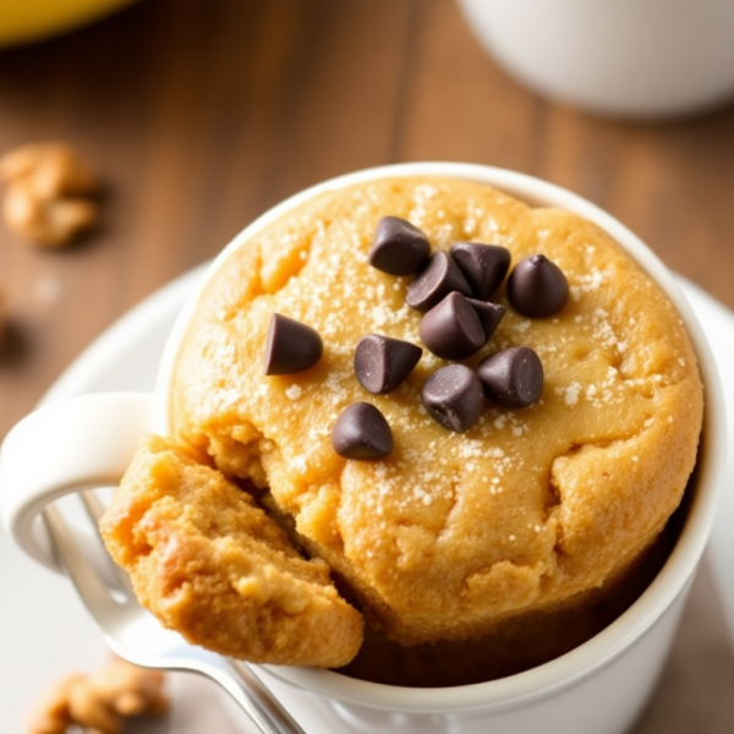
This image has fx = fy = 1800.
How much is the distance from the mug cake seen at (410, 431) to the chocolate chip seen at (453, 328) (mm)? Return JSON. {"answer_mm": 17}
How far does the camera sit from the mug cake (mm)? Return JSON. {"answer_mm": 268}
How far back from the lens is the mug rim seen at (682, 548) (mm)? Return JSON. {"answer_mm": 274}
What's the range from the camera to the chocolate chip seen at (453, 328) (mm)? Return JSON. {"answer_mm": 266}
